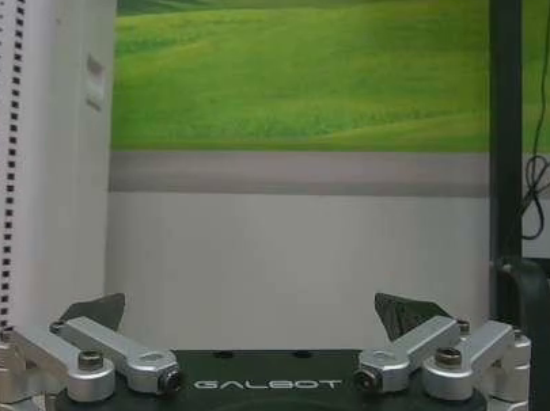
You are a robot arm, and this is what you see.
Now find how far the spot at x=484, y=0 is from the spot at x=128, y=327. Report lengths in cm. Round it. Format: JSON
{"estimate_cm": 94}
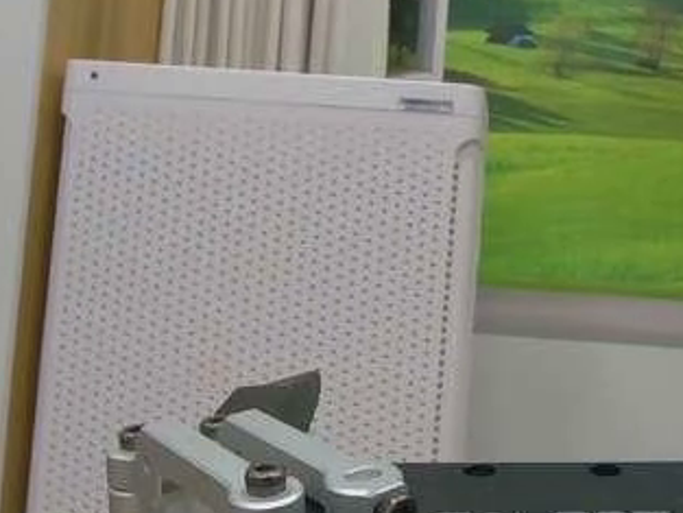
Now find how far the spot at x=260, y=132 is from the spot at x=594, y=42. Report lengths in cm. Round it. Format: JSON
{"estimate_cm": 71}
